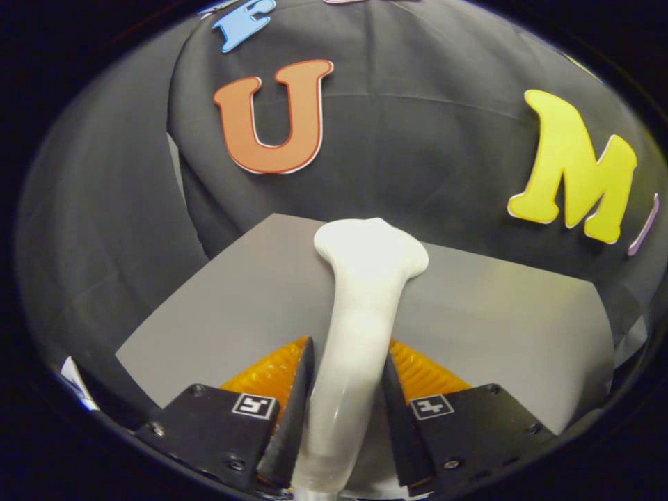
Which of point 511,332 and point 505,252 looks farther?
point 505,252

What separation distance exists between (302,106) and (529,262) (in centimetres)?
62.1

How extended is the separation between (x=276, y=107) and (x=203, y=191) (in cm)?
31.7

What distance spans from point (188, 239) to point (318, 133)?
484 mm

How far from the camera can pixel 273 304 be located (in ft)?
0.488

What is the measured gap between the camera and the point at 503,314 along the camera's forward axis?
12.2 cm

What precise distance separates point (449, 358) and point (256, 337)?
0.120 m

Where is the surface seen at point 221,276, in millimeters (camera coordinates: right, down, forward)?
(-97, 25, 174)

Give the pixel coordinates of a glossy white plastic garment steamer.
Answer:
(354, 327)

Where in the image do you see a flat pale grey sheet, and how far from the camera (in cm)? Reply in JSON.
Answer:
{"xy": [497, 313], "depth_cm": 12.4}

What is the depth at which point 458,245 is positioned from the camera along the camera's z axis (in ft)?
1.384

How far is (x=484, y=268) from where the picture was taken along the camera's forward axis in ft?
0.538

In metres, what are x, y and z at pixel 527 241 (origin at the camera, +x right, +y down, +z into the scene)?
(0.412, -0.024, 0.347)

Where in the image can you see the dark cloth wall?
[107,209]

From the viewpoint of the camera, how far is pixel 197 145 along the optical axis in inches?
16.03

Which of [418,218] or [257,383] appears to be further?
[418,218]

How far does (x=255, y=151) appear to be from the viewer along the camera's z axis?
41.9 centimetres

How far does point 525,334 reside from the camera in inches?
4.04

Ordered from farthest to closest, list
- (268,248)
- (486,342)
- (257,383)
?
(268,248)
(486,342)
(257,383)

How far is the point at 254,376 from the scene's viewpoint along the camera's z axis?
3.02 inches
